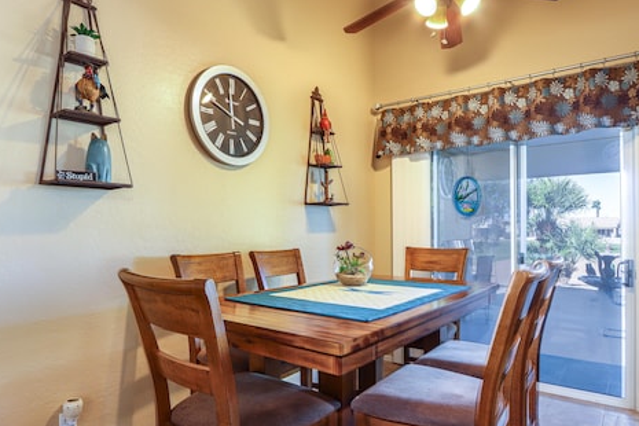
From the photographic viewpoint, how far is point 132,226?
6.87 feet

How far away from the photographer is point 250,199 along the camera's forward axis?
271 centimetres

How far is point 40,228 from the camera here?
5.87 feet

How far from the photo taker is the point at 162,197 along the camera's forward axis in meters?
2.23

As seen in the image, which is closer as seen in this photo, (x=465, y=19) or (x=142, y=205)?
(x=142, y=205)

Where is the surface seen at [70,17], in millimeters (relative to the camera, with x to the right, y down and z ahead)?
(-1105, -869, 1923)

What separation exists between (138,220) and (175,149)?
0.45 meters

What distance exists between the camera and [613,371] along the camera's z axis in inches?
107

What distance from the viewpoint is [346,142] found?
3574 mm

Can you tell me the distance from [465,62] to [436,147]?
29.2 inches

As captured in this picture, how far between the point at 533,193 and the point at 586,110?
677 millimetres

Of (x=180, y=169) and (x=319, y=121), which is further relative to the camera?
(x=319, y=121)

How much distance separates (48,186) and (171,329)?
1.10 m

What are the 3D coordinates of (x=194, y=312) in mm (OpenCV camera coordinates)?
(-325, 264, 1064)

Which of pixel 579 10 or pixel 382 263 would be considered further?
pixel 382 263

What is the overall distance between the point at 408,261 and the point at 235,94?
1631 millimetres

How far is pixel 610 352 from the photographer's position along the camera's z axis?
8.89 feet

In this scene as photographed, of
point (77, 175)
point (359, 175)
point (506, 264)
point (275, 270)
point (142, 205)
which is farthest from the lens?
point (359, 175)

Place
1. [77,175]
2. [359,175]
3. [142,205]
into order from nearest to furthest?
1. [77,175]
2. [142,205]
3. [359,175]

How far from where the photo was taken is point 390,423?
50.4 inches

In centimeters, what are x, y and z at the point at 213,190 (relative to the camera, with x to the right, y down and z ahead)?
(-63, -13, 248)

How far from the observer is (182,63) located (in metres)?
2.36

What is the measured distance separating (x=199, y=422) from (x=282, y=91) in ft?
7.63
